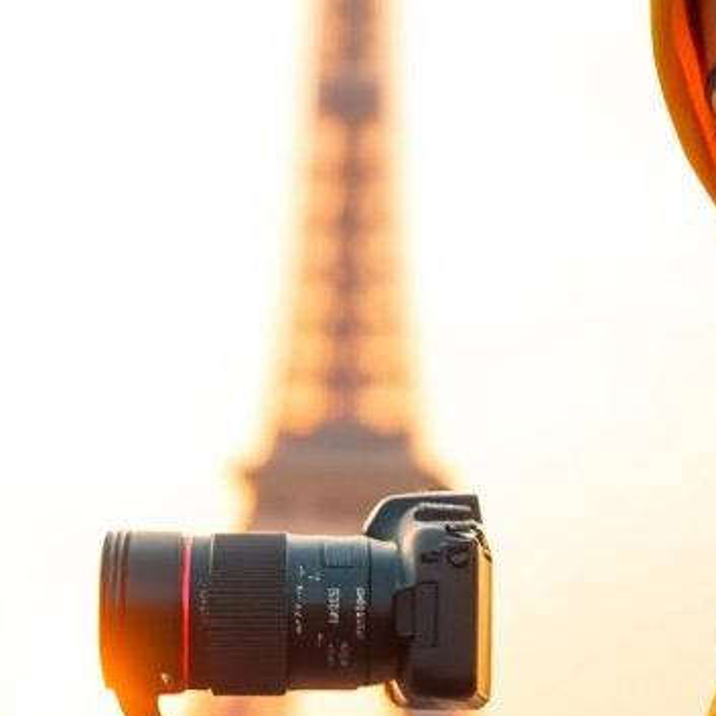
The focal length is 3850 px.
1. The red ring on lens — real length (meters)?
0.07
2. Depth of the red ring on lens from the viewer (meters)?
1.87
